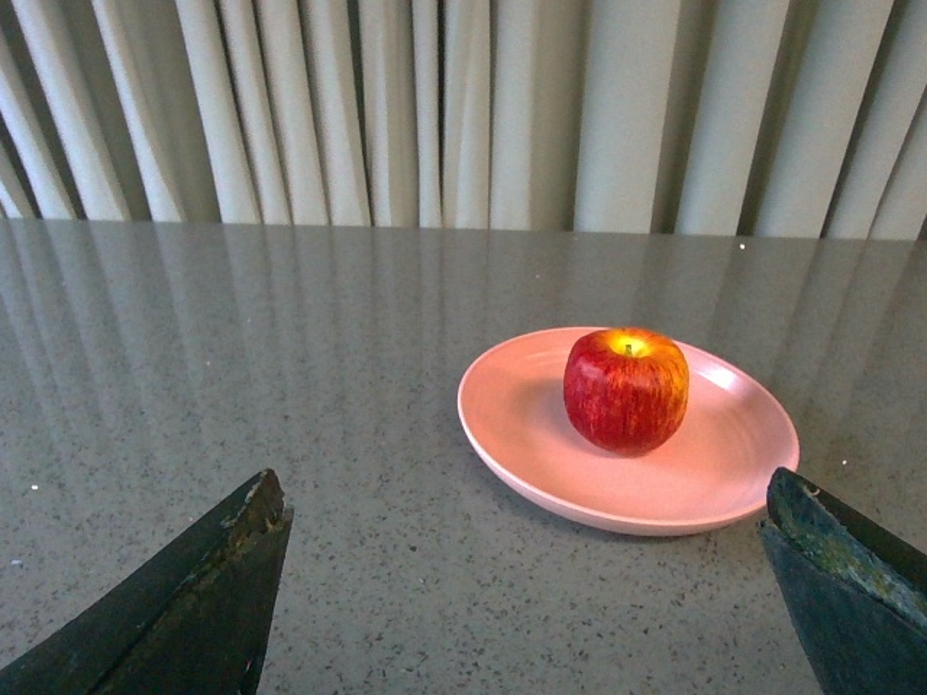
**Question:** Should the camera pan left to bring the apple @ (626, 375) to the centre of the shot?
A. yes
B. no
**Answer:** B

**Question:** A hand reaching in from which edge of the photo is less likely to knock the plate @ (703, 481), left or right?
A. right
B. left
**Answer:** B

